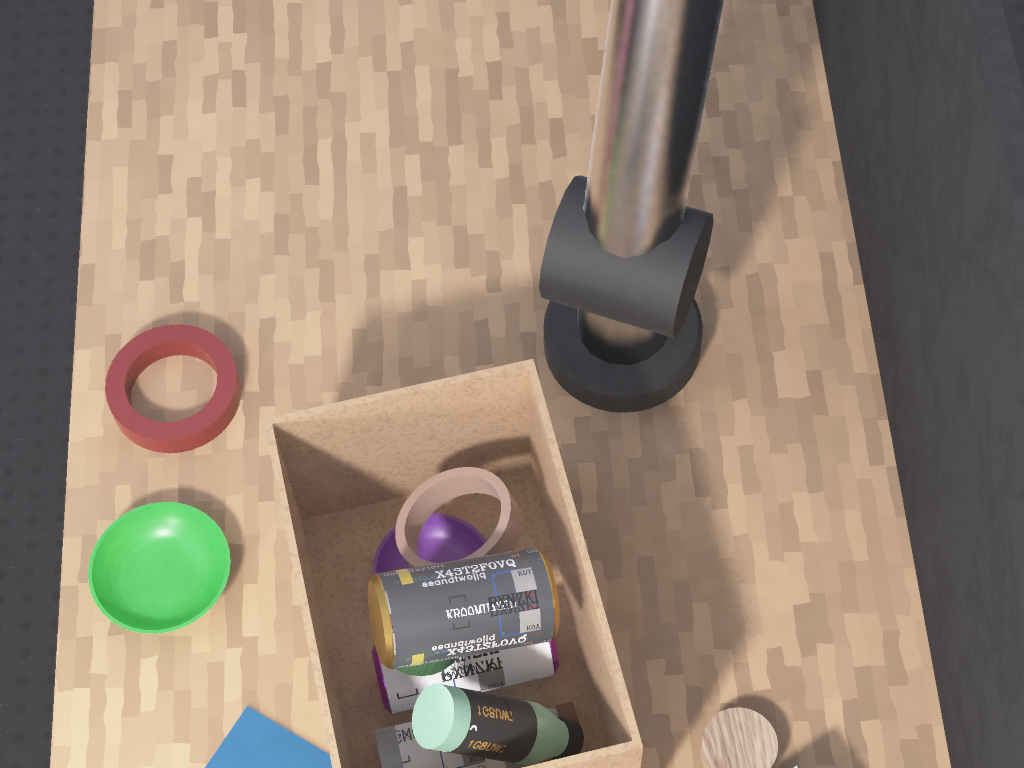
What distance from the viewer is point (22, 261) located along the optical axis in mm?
2705

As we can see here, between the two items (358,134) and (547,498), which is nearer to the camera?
(547,498)

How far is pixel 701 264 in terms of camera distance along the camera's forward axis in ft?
4.75

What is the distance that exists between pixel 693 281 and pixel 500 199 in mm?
259

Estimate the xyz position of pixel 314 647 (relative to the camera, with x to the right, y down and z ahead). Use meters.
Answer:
(-0.133, 0.178, 1.251)

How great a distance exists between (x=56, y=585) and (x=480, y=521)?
1152mm

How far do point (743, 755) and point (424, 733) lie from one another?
0.25 metres

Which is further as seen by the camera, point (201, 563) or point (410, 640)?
point (201, 563)

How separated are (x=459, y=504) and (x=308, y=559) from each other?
129 mm

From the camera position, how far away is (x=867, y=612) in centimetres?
143.4

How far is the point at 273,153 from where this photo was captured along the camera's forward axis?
1.66 m

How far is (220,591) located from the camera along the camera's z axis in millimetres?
1428

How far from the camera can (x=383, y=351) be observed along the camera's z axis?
155.6 centimetres

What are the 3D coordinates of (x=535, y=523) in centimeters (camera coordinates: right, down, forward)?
(1.9, 11.1, 147.4)

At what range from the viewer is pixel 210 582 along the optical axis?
1450 mm

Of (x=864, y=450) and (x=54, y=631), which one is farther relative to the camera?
(x=54, y=631)

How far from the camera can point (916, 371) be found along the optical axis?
1399mm
